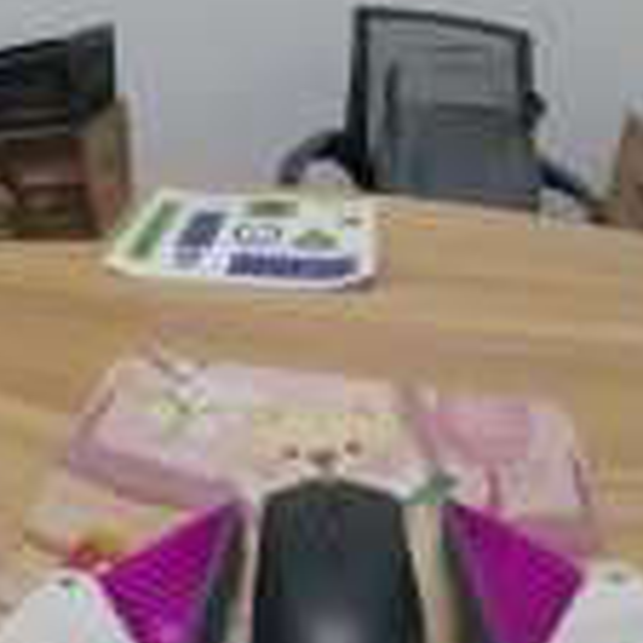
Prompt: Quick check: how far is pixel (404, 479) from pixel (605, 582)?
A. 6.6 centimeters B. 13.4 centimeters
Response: B. 13.4 centimeters

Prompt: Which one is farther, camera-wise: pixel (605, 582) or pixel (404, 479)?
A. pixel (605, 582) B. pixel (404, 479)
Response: B. pixel (404, 479)

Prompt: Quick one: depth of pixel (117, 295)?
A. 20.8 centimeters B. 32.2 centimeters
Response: B. 32.2 centimeters

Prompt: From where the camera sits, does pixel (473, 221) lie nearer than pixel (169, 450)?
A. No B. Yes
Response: A. No

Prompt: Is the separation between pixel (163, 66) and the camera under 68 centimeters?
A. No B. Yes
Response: A. No

